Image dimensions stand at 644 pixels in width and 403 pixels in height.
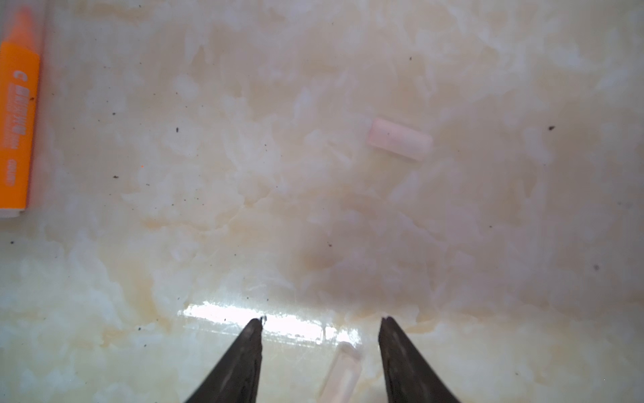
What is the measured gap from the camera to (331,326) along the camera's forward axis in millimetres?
143

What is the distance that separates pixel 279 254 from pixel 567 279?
0.602ft

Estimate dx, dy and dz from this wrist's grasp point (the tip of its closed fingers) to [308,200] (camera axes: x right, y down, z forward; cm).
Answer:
(-0.6, -5.2, 5.0)

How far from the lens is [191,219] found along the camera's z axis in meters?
0.145

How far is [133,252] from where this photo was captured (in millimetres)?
145

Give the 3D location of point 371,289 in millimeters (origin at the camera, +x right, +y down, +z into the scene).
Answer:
(32, 52, 143)

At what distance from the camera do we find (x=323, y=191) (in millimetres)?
145

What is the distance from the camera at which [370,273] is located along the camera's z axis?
0.144m

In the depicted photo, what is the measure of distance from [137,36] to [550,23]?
0.879 ft

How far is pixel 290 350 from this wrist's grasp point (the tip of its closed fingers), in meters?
0.064

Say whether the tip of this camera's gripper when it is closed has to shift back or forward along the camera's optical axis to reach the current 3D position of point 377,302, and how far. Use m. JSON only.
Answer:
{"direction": "forward", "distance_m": 0.049}

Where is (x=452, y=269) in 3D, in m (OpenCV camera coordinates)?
(0.084, 0.040, 0.143)

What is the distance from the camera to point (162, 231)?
0.145 metres

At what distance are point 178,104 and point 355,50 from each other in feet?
0.391

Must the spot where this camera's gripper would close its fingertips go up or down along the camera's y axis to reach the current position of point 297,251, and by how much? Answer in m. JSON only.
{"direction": "up", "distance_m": 0.021}

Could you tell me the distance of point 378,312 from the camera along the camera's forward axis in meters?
0.143

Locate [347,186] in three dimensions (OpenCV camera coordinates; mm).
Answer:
(18, -9, 144)

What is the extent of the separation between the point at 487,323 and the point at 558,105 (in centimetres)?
13.8

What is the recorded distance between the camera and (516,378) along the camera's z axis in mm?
142

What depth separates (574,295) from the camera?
142mm

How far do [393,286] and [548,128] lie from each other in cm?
13.7

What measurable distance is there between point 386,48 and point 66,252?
0.241 m
